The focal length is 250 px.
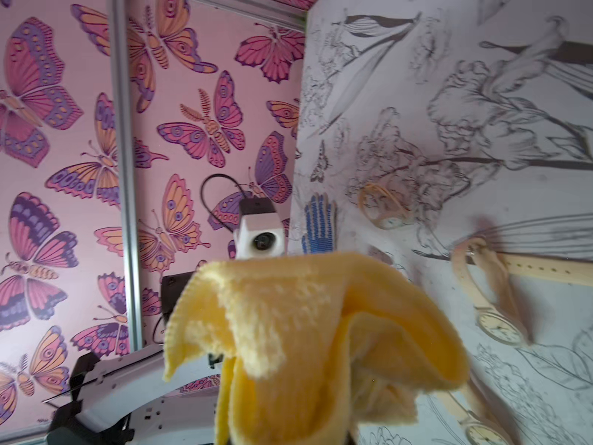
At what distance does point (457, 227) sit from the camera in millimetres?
250

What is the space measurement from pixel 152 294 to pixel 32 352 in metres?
0.299

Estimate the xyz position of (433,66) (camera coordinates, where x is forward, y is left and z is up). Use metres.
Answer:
(0.270, -0.146, 0.155)

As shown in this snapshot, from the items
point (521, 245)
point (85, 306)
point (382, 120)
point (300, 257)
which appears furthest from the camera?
point (85, 306)

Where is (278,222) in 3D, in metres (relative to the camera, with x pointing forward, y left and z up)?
(0.205, 0.015, 0.000)

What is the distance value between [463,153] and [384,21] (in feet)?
0.709

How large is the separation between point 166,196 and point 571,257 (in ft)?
2.235

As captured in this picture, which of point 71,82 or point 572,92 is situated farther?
point 71,82

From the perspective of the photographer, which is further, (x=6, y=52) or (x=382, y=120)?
(x=6, y=52)

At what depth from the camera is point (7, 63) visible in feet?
1.494

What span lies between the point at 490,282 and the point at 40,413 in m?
1.035

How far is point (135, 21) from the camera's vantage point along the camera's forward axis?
19.98 inches

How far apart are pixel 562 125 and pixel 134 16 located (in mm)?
705

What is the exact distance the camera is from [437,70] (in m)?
0.265

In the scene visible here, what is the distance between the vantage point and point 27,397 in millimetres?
624

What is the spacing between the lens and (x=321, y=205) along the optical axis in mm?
490

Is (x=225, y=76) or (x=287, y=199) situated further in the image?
(x=287, y=199)

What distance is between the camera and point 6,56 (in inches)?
17.81

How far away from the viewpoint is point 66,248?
57.0cm

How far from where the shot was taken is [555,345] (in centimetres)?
18.6

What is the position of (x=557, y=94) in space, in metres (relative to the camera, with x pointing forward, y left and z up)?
(0.181, -0.184, 0.085)

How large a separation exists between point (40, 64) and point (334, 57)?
0.575 m

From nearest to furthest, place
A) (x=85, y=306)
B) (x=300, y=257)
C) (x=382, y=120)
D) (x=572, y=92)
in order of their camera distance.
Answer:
(x=300, y=257) → (x=572, y=92) → (x=382, y=120) → (x=85, y=306)
